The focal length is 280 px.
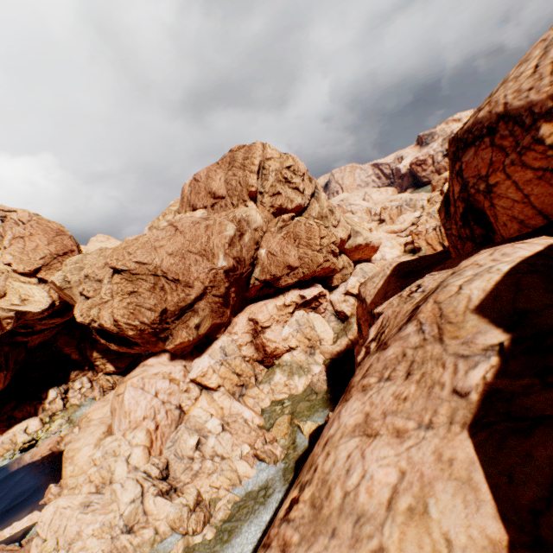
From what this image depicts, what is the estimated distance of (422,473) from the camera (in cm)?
460

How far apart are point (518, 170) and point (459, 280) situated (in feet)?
15.5

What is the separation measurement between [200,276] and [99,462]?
19.5 meters

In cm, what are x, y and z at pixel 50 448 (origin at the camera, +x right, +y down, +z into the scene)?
(-3519, 2685, 4306)

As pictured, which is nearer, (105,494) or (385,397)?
(385,397)

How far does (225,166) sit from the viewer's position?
4525cm

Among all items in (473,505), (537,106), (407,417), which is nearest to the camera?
(473,505)

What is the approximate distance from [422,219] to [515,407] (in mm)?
57561

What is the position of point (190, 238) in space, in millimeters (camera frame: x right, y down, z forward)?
(-10242, -4477, 32938)

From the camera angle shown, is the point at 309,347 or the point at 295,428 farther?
the point at 309,347

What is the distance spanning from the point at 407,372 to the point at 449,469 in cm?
249

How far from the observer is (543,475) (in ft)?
11.8

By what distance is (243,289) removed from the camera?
40.2 m

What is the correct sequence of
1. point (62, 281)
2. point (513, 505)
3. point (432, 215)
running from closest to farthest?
1. point (513, 505)
2. point (62, 281)
3. point (432, 215)

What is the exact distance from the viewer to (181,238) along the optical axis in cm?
3341

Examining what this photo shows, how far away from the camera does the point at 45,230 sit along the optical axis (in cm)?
5106

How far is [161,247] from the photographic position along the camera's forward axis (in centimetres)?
3262

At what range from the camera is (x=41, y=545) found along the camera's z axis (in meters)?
20.2

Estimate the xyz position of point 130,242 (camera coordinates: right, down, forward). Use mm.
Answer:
(-17612, -4104, 33250)

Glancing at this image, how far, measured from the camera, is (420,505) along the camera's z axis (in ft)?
13.9

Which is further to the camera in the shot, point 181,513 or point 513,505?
point 181,513

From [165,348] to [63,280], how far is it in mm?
19741

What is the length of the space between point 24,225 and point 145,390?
44362 millimetres
